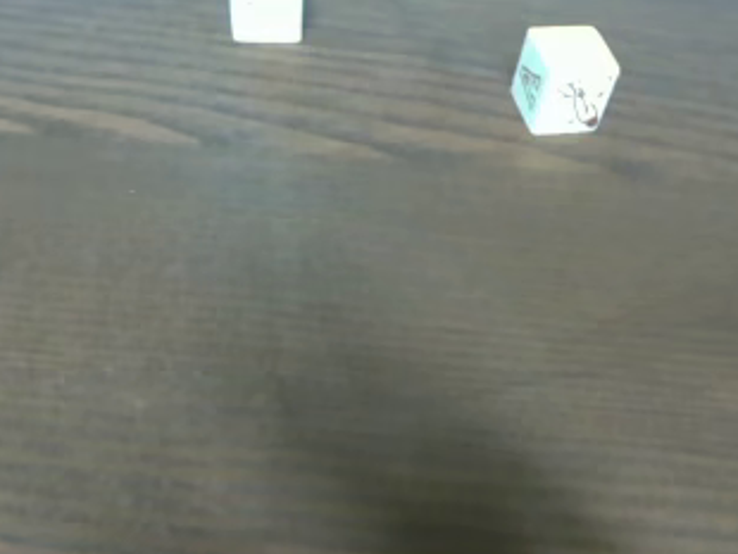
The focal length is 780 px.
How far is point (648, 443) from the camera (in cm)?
23.6
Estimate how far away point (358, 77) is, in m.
0.326
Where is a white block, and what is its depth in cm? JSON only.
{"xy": [567, 67], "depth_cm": 29.6}
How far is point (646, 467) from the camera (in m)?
0.232
